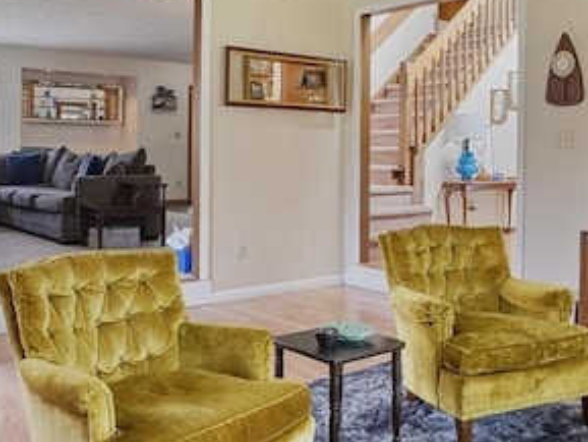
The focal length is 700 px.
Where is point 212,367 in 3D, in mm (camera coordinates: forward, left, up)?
(2381, 270, -481)

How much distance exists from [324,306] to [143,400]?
3170mm

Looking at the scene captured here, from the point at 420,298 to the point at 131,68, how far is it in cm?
915

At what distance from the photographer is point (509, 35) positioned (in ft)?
27.3

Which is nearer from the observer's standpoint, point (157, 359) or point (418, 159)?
point (157, 359)

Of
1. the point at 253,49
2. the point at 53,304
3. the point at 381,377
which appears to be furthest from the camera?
the point at 253,49

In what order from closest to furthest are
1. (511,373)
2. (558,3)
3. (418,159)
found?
1. (511,373)
2. (558,3)
3. (418,159)

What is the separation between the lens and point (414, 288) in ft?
10.0

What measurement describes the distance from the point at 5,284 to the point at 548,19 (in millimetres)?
3701

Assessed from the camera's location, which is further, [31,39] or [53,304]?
[31,39]

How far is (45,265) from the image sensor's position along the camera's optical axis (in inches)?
85.7

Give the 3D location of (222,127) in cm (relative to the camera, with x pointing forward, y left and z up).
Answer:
(517, 53, 71)

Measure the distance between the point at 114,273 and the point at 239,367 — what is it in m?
0.52

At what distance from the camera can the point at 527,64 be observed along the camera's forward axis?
449 centimetres

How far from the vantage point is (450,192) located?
777cm

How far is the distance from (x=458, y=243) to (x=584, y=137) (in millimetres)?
1528

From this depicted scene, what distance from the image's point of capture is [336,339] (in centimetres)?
258

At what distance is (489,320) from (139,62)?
9.18 m

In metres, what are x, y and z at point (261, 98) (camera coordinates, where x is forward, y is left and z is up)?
(5.32, 0.25, 0.95)

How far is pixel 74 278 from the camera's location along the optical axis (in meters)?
2.24

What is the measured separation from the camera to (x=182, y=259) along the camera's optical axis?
214 inches

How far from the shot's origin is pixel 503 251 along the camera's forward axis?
10.9 feet

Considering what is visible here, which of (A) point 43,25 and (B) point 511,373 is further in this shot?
(A) point 43,25
